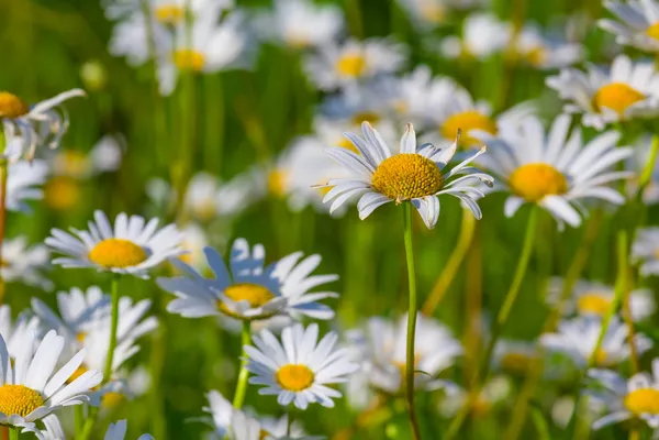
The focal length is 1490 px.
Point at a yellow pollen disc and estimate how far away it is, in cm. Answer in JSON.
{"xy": [408, 177], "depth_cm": 37.2}
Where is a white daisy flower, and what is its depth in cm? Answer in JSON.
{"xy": [249, 287], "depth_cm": 40.0}
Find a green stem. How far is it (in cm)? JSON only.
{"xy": [112, 328], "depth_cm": 38.2}
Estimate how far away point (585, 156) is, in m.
0.458
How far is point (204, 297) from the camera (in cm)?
40.0
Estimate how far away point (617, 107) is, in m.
0.452
